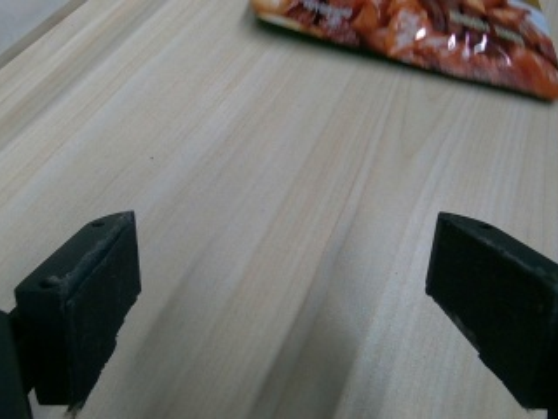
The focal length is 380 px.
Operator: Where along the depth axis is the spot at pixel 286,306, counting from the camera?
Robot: 5 in
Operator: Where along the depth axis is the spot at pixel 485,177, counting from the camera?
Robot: 7 in
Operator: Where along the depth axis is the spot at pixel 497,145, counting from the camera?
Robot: 7 in
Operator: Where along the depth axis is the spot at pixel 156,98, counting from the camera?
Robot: 6 in
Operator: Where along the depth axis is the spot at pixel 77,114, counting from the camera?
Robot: 6 in
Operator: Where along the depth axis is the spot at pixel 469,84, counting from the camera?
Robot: 8 in
